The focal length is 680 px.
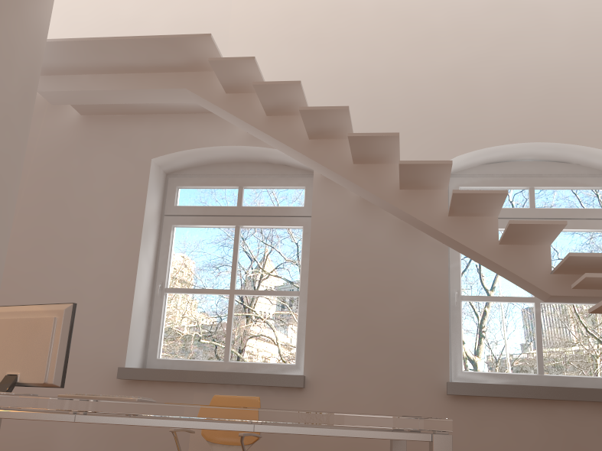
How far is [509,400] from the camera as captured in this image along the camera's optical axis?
448 cm

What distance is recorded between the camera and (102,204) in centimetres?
531

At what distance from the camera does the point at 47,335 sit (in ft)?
10.0

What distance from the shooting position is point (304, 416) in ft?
8.72

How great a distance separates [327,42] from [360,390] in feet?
8.94

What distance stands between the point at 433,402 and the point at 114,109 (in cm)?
330

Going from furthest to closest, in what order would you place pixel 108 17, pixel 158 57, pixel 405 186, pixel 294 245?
pixel 294 245 > pixel 108 17 > pixel 158 57 > pixel 405 186

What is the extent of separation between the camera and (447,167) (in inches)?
153

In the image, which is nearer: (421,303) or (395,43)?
(421,303)

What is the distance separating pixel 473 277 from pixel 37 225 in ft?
13.5

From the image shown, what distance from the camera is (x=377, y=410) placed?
4583 mm

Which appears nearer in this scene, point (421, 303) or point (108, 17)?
point (421, 303)

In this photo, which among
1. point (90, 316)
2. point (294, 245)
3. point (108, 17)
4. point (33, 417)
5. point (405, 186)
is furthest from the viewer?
point (294, 245)

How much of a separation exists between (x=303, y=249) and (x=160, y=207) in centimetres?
125

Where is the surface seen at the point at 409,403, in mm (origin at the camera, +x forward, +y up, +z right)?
(4564, -1193, 726)

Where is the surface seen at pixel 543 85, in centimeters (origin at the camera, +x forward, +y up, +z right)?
(505, 105, 182)

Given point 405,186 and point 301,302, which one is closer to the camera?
point 405,186

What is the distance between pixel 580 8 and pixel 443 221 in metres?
2.30

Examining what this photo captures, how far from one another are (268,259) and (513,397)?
3.35m

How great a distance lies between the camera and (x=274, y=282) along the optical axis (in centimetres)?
711

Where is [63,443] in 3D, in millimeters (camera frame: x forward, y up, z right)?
(4836, -1541, -1674)

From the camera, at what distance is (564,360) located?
6.48m

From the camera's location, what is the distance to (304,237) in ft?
17.5
